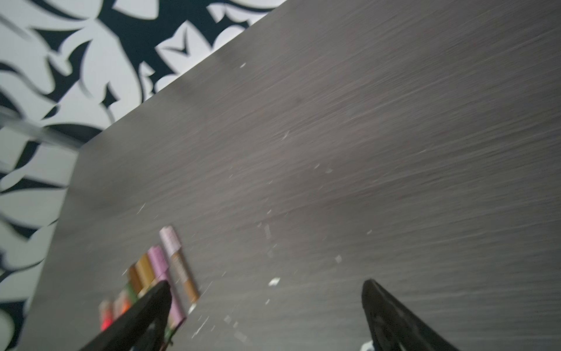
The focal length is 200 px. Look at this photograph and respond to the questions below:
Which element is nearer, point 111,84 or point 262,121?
point 262,121

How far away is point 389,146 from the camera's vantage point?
0.742 feet

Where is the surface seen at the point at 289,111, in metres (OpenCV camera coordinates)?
(0.034, -0.098, 0.314)

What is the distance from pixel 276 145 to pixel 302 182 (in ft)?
0.247

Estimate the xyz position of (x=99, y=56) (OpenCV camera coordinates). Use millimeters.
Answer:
(-436, -294, 506)

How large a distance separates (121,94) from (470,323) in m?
0.830

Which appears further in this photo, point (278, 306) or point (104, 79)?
point (104, 79)

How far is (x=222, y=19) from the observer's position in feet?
1.542

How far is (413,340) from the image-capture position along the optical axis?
0.062 meters

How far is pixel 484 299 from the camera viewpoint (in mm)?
156

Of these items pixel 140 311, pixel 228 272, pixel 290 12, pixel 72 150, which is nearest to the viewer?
pixel 140 311

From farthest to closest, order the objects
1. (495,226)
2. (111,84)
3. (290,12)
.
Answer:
(111,84)
(290,12)
(495,226)

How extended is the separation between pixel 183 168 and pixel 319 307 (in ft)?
1.079

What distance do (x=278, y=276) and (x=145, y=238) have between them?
0.950ft

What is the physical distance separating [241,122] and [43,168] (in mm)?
787

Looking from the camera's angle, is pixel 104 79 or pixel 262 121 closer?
pixel 262 121

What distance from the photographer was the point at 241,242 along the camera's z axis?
0.278m

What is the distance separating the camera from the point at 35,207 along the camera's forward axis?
2.060 feet

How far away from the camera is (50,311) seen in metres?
0.468

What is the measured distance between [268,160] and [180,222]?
0.629 feet

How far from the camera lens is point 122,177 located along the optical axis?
51.0 centimetres

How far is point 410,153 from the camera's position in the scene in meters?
0.214

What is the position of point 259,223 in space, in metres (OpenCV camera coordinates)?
(-0.013, 0.061, 0.274)
